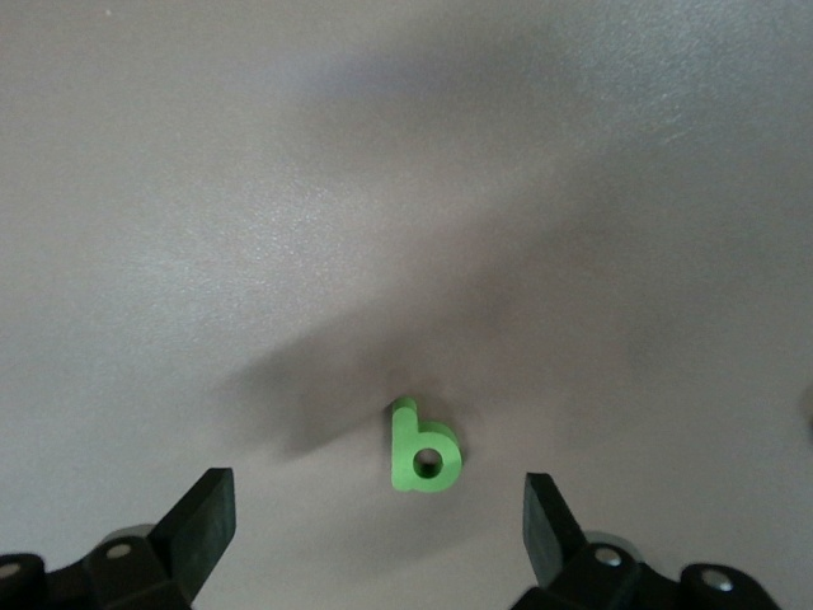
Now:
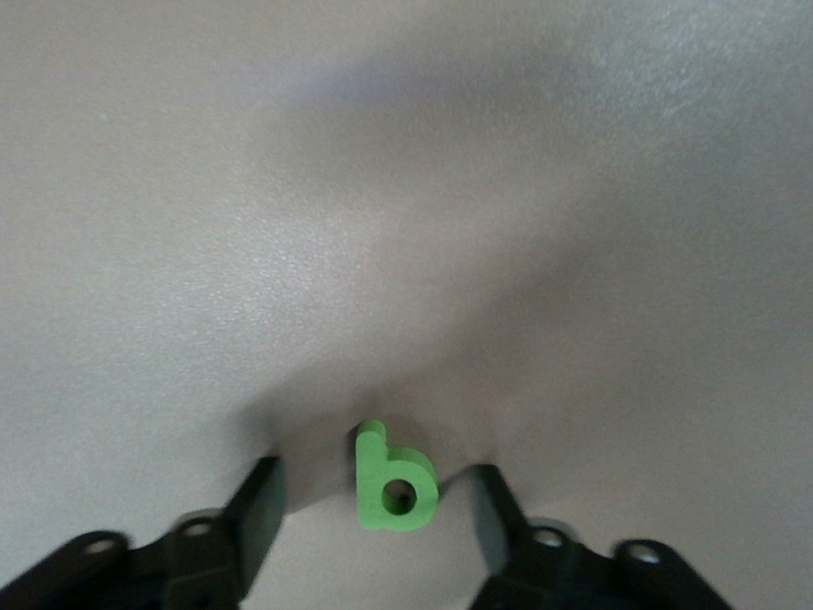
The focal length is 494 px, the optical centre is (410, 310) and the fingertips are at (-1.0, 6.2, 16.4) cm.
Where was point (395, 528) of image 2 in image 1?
[424, 489]
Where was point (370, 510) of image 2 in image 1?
[402, 474]
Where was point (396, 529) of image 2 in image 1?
[425, 490]
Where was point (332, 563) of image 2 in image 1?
[365, 516]
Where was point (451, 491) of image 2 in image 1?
[474, 455]
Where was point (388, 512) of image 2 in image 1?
[418, 476]
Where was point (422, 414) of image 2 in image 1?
[444, 385]
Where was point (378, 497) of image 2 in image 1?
[409, 463]
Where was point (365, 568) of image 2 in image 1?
[395, 523]
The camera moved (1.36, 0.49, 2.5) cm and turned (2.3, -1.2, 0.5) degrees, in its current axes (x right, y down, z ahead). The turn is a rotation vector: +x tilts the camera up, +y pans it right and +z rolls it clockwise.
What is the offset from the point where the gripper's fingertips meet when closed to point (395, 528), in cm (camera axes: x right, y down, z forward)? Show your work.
Same point in image 1: (424, 489)
Lens distortion: small
Corrected for the turn = (424, 489) rotated by (-2.3, 1.2, -0.5) degrees = (436, 512)
Parallax in x = 436 − 395 = 41 px
Pixels from centre = 436 − 410 = 26 px
Depth = (focal length × move right − pixels from centre × move ahead) / parallax = (494 × 1.36 − 26 × 2.5) / 41 = (671.84 − 65) / 41 = 606.84 / 41 = 14.8 cm
Right of the camera = (x − centre x) × depth / focal length = (395 − 410) × 14.8 / 494 = -0.4 cm
Down from the camera = (y − centre y) × depth / focal length = (528 − 310) × 14.8 / 494 = 6.5 cm
From the fingertips = (right, down, depth) − fingertips = (-0.4, 6.5, 14.8) − (-1.0, 6.2, 16.4) = (0.6, 0.3, -1.6) cm
Would the fingertips close on that exact spot? yes
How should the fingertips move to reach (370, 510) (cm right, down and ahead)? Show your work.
Same point in image 1: (402, 474)
Lens distortion: small
Corrected for the turn = (402, 474) rotated by (-2.3, 1.2, -0.5) degrees = (414, 496)
Parallax in x = 414 − 370 = 44 px
Pixels from centre = 414 − 410 = 4 px
Depth = (focal length × move right − pixels from centre × move ahead) / parallax = (494 × 1.36 − 4 × 2.5) / 44 = (671.84 − 10) / 44 = 661.84 / 44 = 15.0 cm
Right of the camera = (x − centre x) × depth / focal length = (370 − 410) × 15.0 / 494 = -1.2 cm
Down from the camera = (y − centre y) × depth / focal length = (510 − 310) × 15.0 / 494 = 6.1 cm
From the fingertips = (right, down, depth) − fingertips = (-1.2, 6.1, 15.0) − (-1.0, 6.2, 16.4) = (-0.2, -0.1, -1.4) cm
Would the fingertips close on that exact spot? yes
